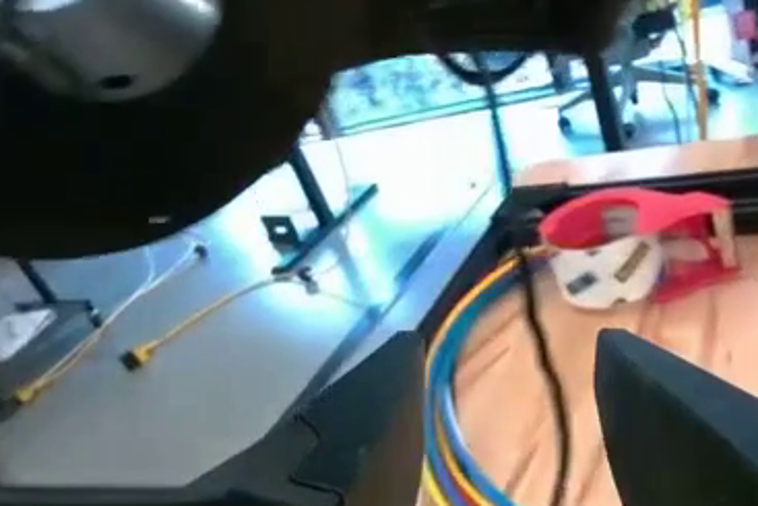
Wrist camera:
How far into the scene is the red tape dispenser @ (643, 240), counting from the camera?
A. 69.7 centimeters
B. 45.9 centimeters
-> B
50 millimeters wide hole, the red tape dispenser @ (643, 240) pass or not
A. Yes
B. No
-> B
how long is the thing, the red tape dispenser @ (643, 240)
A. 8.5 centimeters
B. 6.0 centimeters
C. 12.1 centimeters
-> C
